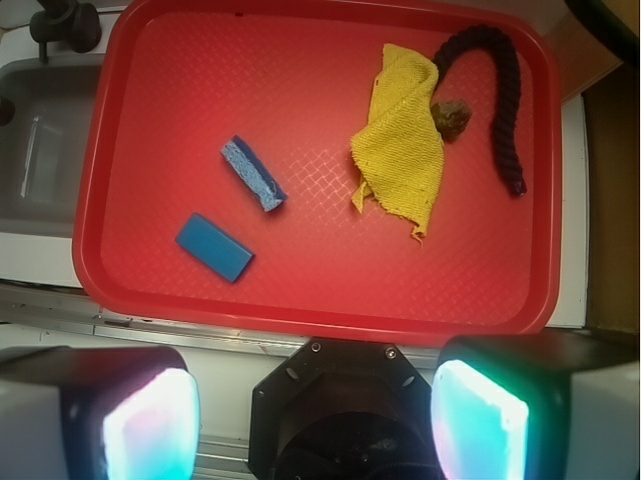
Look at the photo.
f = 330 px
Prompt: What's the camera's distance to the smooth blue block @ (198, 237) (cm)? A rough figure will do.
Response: 26 centimeters.

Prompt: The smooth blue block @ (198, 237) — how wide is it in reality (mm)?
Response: 30 millimeters.

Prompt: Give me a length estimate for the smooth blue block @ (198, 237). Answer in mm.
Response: 59 millimeters.

